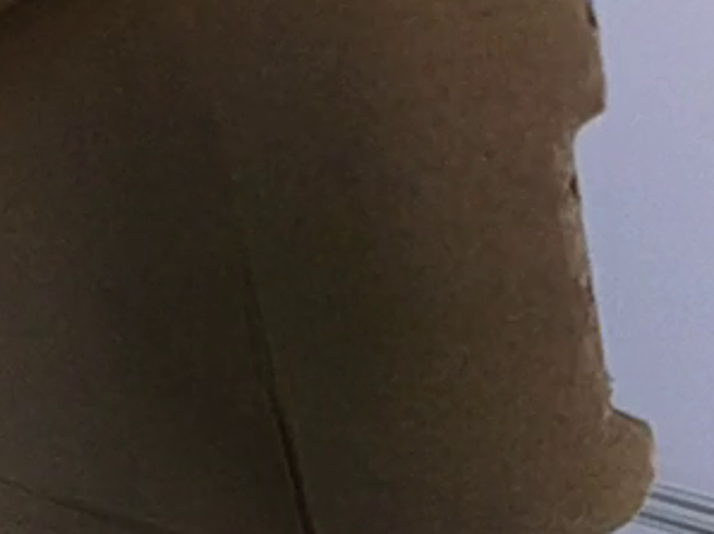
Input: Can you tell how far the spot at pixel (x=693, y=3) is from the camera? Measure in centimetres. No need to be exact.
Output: 51 cm
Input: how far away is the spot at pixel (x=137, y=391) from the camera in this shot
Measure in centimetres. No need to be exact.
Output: 11 cm
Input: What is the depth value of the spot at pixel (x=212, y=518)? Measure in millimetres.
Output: 108 mm
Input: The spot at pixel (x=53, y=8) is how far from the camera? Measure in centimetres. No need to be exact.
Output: 10 cm
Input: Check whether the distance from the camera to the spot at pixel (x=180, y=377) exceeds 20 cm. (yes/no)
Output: no
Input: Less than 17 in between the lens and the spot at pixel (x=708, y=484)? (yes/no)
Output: no
